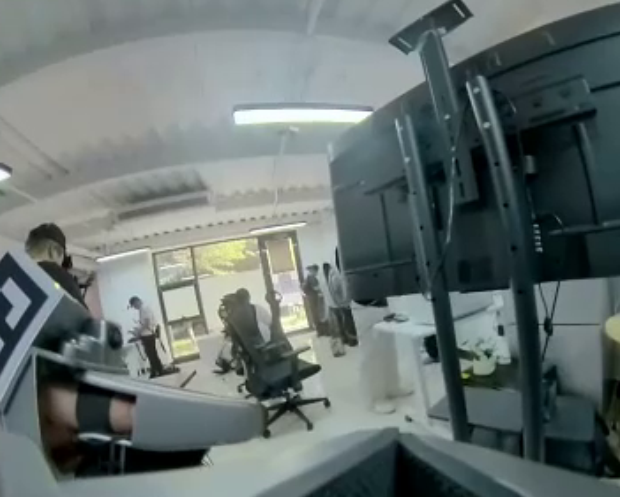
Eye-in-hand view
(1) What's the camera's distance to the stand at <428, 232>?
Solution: The stand at <428, 232> has a depth from the camera of 61.3cm.
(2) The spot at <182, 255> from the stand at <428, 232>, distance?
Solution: Measured in 3D, the distance from the spot at <182, 255> to the stand at <428, 232> is 572.7cm.
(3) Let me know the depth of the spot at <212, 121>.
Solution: The spot at <212, 121> appears at a camera distance of 280.3cm.
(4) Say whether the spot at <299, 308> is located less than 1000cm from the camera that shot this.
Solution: yes
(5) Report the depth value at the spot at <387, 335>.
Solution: Relative to the camera, the spot at <387, 335> sits at a depth of 191.9cm.
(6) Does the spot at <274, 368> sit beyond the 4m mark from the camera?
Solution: no
